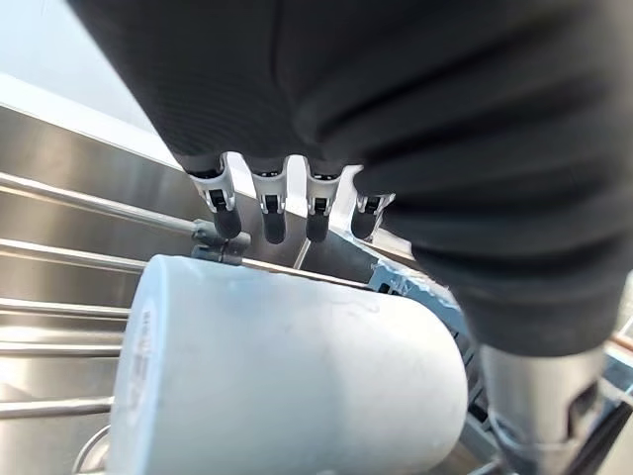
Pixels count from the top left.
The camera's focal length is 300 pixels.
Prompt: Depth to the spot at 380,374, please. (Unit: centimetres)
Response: 10.2 cm

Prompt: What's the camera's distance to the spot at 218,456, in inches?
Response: 3.0 in

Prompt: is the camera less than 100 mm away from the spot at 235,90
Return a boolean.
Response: True

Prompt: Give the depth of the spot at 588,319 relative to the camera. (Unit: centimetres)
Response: 6.4 cm

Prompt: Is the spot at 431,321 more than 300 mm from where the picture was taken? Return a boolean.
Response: False

